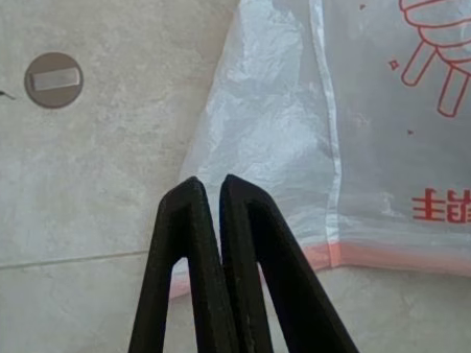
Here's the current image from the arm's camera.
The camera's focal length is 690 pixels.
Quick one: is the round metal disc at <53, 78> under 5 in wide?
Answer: yes
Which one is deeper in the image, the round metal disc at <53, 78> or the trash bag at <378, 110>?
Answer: round metal disc
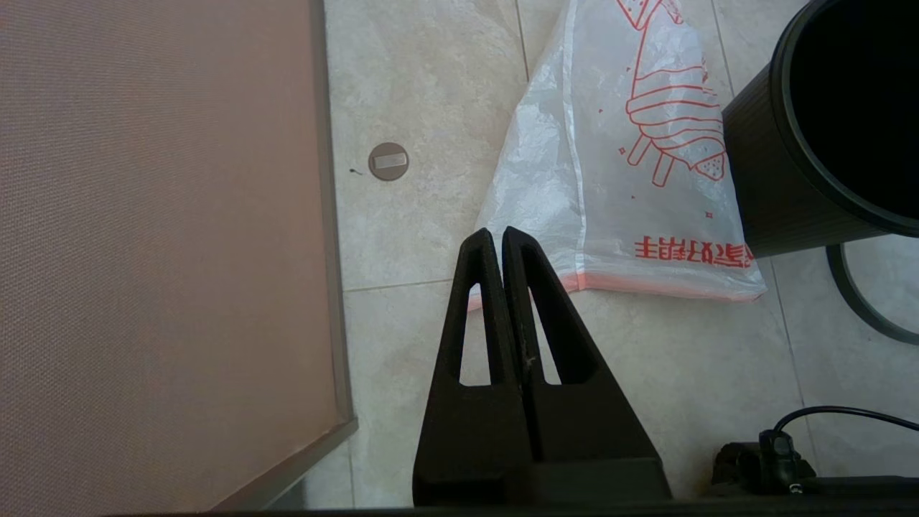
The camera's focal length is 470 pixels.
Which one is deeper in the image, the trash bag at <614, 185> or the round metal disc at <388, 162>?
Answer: round metal disc
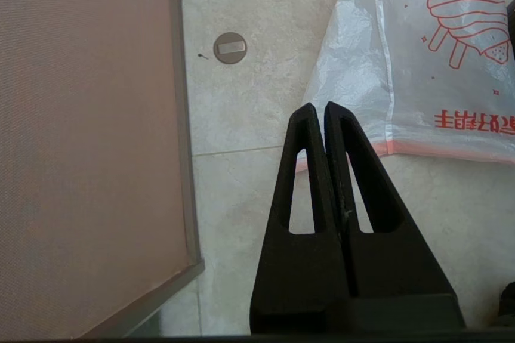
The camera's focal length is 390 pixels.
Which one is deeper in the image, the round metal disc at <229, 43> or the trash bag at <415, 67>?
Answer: round metal disc
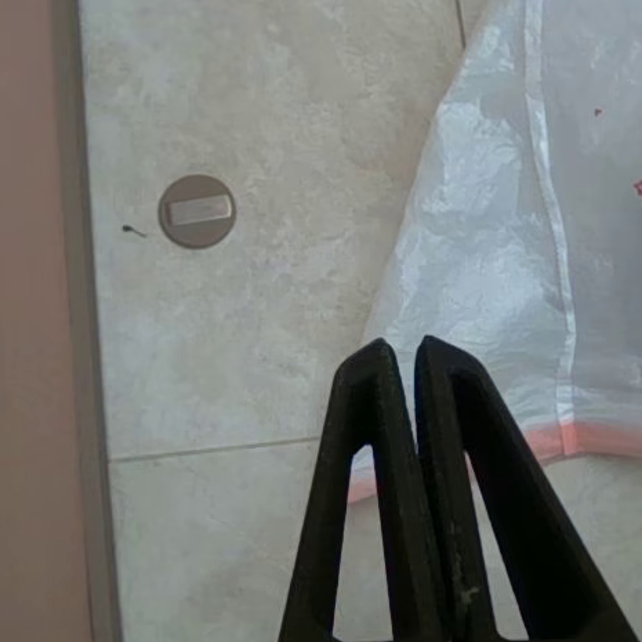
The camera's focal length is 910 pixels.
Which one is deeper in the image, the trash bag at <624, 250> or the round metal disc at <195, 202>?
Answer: round metal disc
